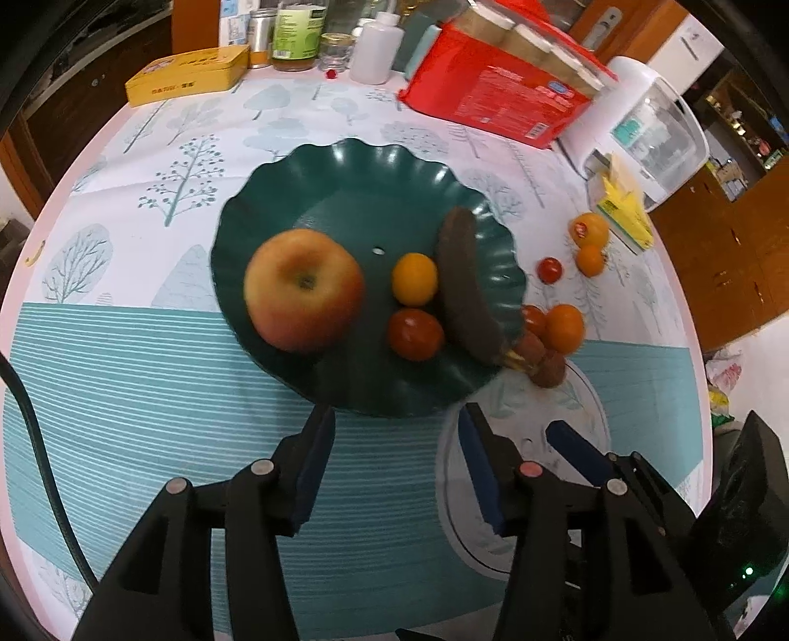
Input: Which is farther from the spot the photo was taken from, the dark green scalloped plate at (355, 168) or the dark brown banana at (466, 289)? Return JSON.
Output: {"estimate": "dark green scalloped plate"}
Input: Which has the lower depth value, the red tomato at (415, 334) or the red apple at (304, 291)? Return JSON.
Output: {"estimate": "red apple"}
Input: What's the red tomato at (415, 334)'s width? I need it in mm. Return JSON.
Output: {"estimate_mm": 36}
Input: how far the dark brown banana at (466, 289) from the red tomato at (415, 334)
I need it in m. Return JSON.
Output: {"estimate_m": 0.050}
